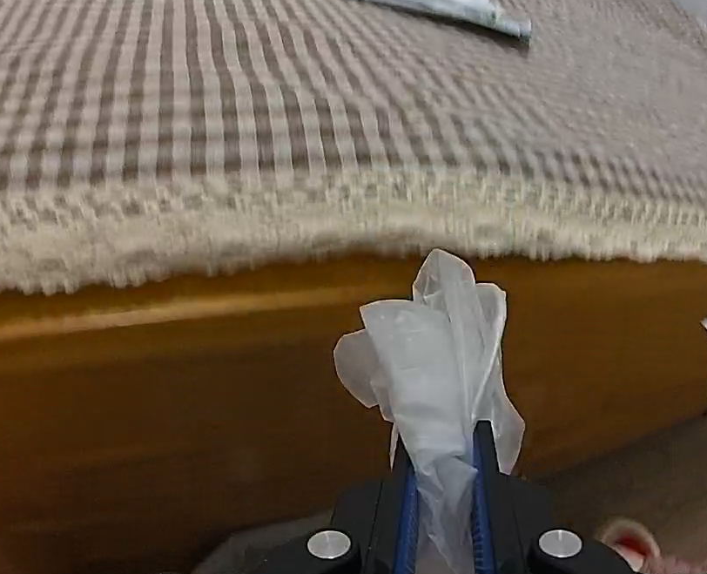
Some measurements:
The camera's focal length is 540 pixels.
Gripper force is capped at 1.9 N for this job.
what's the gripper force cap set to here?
1.9 N

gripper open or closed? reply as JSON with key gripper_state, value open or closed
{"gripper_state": "closed"}

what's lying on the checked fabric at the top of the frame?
A pale, tube-like object, cut off by the top edge of the image.

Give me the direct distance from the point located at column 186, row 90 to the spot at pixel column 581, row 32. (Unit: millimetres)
432

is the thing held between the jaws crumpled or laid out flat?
It's crumpled and bunched up.

